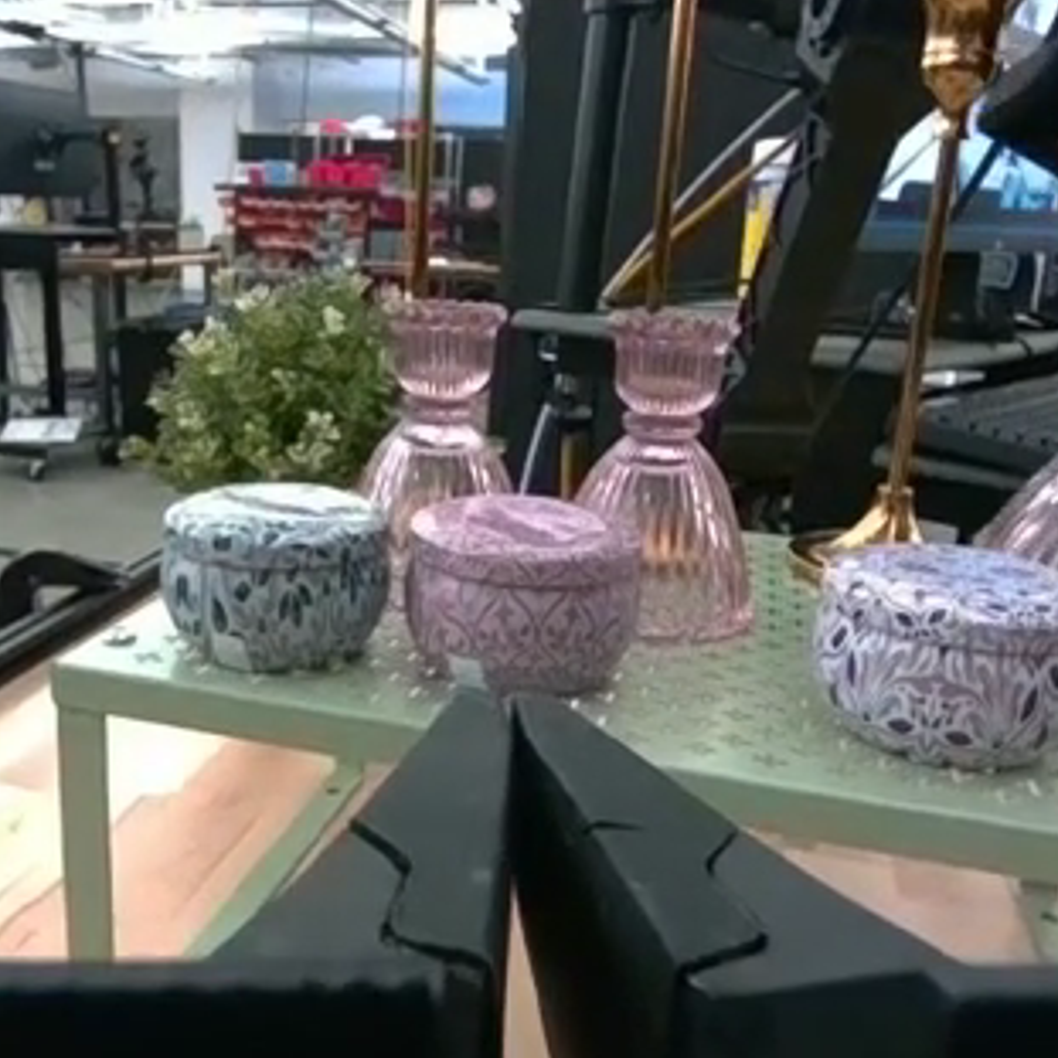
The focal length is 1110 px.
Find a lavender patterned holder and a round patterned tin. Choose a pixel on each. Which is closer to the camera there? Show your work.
Lavender patterned holder: at (957, 631), depth ≈ 27.1 cm
Round patterned tin: at (277, 580), depth ≈ 31.0 cm
Compare the depths: 27.1 < 31.0
Closer: lavender patterned holder
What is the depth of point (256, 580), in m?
0.310
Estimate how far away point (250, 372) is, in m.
0.615
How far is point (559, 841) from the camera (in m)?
0.083
